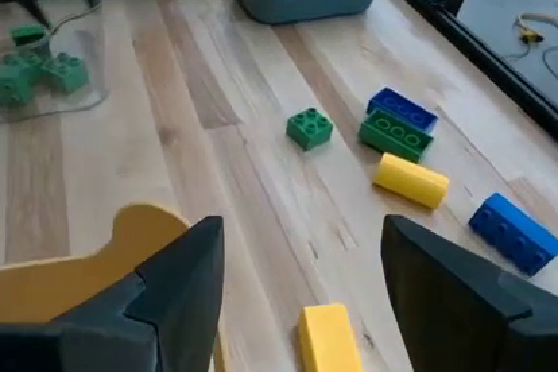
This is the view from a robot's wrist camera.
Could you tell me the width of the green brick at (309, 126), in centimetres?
3.7 centimetres.
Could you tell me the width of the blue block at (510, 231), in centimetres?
3.7 centimetres.
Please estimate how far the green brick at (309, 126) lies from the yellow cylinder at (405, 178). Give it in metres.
0.100 metres.
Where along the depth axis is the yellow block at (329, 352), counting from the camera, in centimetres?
26.8 centimetres.
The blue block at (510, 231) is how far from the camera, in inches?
13.7 inches.
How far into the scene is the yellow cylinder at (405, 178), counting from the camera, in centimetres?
38.1 centimetres.
